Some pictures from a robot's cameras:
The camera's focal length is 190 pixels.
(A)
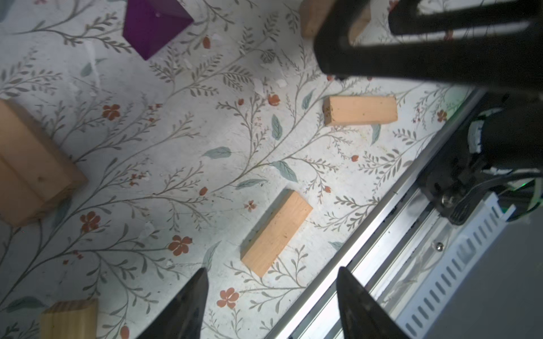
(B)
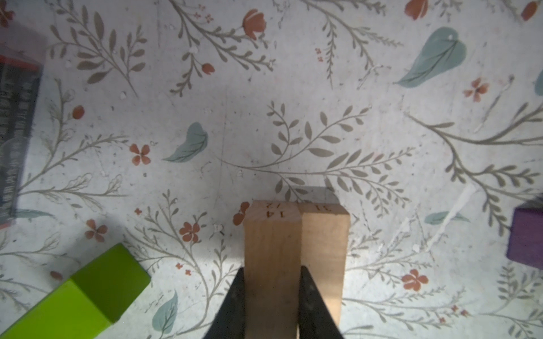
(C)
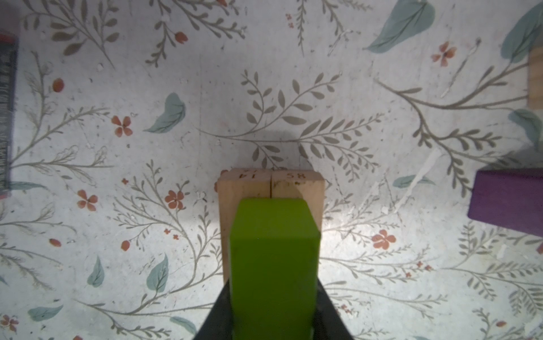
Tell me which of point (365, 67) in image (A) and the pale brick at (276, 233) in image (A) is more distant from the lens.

the pale brick at (276, 233) in image (A)

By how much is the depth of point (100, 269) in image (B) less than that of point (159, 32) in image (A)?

58 millimeters

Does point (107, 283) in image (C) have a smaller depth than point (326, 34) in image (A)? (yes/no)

no

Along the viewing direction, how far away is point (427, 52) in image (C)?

approximately 98 millimeters

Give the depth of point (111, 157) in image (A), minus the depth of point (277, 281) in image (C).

99 millimeters

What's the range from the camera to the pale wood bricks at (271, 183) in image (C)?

approximately 88 millimeters

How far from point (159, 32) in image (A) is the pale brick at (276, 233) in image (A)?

approximately 189 millimeters

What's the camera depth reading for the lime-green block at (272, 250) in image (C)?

approximately 62 millimeters

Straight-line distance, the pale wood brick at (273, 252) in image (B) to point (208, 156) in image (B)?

approximately 59 millimeters

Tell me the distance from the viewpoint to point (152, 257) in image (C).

approximately 133 millimeters

